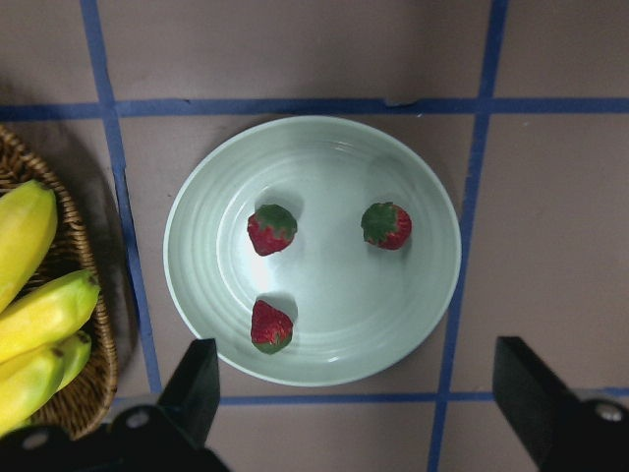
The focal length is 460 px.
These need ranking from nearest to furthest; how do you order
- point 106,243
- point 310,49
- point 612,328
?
point 310,49, point 106,243, point 612,328

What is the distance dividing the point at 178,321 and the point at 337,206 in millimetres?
153

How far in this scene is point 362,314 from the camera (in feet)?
1.134

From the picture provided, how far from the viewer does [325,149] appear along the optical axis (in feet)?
0.963

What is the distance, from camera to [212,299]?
33.2 cm

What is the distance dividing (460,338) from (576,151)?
16.1 cm

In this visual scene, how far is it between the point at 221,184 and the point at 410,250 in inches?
5.40

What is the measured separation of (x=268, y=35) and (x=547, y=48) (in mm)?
171

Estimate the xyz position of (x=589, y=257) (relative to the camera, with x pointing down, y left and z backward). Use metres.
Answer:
(0.017, -0.197, -0.339)

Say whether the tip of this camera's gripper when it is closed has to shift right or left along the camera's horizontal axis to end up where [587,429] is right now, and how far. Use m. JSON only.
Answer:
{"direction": "right", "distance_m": 0.042}

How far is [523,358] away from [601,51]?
0.246 meters

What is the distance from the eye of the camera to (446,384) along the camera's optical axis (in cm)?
38.2

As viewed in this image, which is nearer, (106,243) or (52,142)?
(52,142)

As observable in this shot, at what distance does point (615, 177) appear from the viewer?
0.315 m

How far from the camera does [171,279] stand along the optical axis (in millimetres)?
310

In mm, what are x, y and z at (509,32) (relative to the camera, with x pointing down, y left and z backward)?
(-122, -113, -277)

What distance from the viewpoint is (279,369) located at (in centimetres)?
34.8

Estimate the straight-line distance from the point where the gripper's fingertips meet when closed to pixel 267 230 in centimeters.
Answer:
14.4

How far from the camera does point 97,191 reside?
0.311m

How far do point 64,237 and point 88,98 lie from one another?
3.54 inches

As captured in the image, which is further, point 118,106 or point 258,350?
point 258,350

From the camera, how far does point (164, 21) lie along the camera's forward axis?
271mm

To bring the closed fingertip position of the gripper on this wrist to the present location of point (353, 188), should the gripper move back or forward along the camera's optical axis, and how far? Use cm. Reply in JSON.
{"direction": "forward", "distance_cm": 14.8}

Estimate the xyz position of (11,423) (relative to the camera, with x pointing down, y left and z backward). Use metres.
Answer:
(0.118, 0.195, -0.285)

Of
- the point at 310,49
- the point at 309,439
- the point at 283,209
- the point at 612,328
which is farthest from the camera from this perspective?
the point at 309,439

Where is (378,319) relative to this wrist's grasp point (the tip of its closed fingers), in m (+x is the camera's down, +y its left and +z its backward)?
(0.025, -0.031, -0.185)
